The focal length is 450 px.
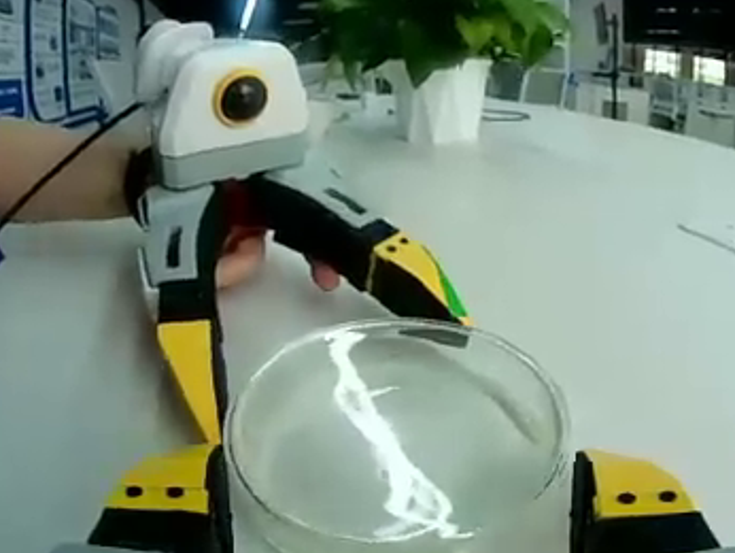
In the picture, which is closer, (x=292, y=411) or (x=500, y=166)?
(x=292, y=411)

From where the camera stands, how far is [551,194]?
0.40 m

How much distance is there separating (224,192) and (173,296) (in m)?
0.07

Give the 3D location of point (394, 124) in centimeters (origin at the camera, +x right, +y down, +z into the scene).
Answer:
(5.2, -31.2, 88.9)

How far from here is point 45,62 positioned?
2329mm

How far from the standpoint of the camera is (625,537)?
65mm

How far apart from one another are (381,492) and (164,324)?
0.09m

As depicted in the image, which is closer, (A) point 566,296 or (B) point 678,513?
(B) point 678,513

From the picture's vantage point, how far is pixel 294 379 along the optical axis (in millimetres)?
151

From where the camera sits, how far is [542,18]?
0.49m

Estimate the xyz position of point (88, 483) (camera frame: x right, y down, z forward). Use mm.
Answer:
(-100, 75, 125)

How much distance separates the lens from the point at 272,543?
10.7 centimetres

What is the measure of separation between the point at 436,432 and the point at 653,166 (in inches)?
21.58

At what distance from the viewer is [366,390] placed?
0.505 ft

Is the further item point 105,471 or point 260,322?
point 260,322

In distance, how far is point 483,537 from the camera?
0.343ft

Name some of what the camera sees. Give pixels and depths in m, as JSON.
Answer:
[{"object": "white table", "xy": [708, 352], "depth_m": 0.166}]

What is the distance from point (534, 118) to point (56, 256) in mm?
985
